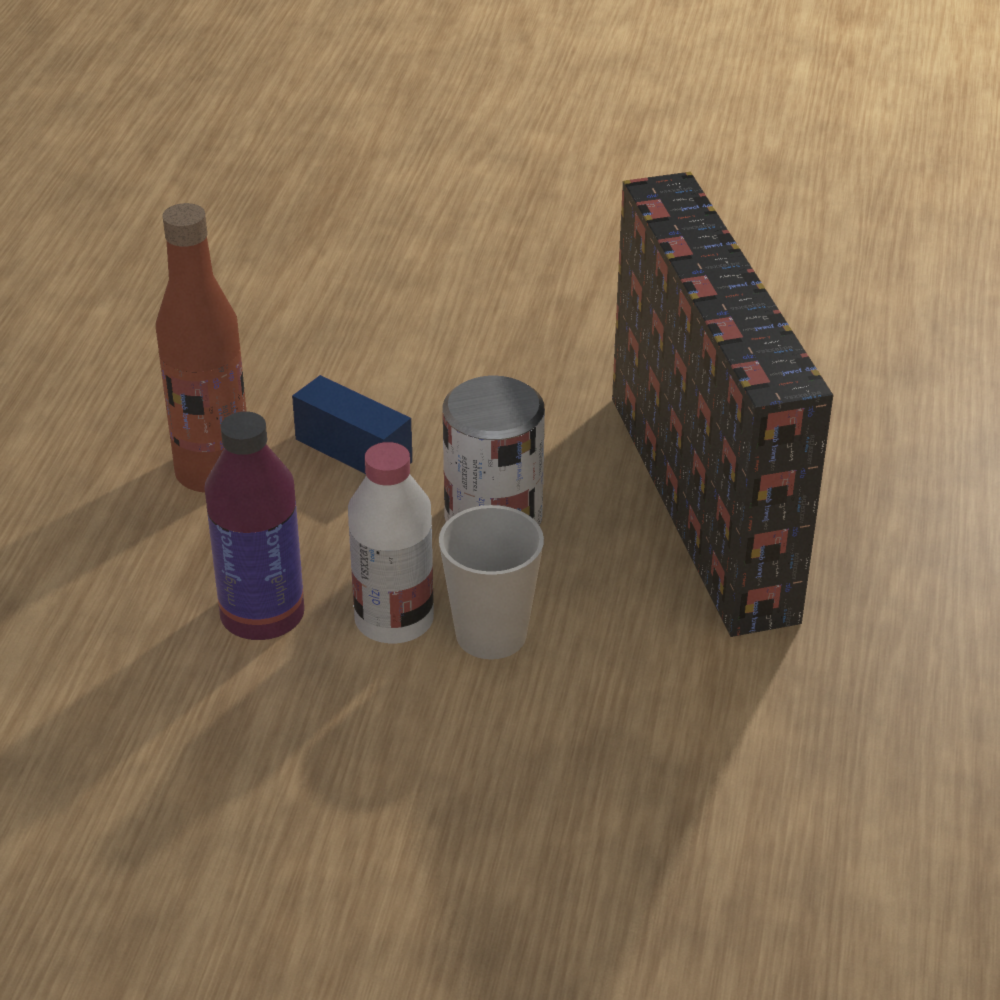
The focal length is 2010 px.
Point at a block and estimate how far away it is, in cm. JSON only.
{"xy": [346, 422], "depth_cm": 153.8}
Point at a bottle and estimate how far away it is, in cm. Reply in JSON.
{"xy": [391, 549], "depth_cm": 135.8}
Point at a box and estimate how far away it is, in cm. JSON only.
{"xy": [718, 402], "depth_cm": 135.9}
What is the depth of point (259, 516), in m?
1.344
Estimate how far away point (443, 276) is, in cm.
176.7
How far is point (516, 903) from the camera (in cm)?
124.0
